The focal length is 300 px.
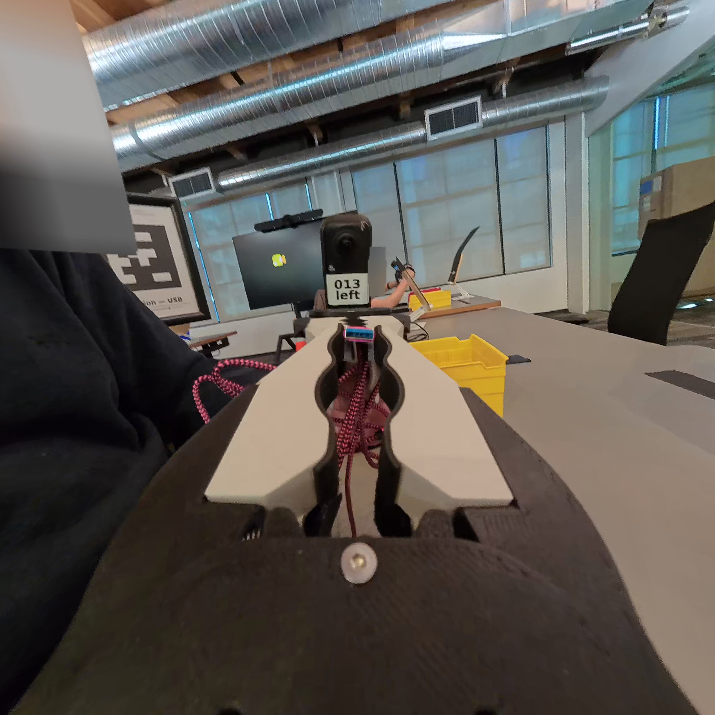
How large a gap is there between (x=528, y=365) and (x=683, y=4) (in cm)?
440.5

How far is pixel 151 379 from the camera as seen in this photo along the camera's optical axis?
1.189 ft

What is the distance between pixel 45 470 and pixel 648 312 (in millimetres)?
1480

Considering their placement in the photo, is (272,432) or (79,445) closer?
(272,432)

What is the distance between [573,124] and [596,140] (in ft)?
1.252

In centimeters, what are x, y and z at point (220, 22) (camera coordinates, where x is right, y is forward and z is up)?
(-96.6, 211.7, 236.2)

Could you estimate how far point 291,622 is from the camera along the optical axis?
0.141ft

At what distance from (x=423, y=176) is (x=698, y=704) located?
566.5 centimetres

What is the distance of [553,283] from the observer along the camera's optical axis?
485.2 cm

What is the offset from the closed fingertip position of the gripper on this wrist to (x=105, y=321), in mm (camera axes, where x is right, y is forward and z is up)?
(-279, 180, 24)

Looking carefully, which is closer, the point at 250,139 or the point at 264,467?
the point at 264,467

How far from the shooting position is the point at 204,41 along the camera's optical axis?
222.2 cm

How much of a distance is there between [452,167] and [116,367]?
5.618 m

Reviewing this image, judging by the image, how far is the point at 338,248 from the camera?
26.2 cm

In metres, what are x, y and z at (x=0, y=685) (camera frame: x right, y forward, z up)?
(-0.213, 0.179, -0.196)

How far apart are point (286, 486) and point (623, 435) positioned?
45.9 centimetres

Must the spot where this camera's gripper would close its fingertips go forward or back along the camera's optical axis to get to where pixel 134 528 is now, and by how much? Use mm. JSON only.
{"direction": "back", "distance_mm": 95}

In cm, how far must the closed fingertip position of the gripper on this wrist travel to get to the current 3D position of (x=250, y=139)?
527.1

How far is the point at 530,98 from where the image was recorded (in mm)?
3744

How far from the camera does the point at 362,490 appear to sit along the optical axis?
1.137 feet

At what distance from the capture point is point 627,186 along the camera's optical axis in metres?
4.141

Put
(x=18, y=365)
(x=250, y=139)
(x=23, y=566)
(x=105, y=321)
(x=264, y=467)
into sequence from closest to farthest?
(x=264, y=467) < (x=23, y=566) < (x=18, y=365) < (x=105, y=321) < (x=250, y=139)

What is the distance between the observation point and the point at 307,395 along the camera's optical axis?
0.090 metres

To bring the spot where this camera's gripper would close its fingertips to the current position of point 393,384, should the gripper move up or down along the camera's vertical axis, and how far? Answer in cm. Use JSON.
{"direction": "down", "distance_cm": 2.4}

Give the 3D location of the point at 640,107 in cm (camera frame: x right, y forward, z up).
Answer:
(372.3, 394.4, 328.7)

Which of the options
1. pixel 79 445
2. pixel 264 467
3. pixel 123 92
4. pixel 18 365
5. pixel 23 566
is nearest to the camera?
pixel 264 467
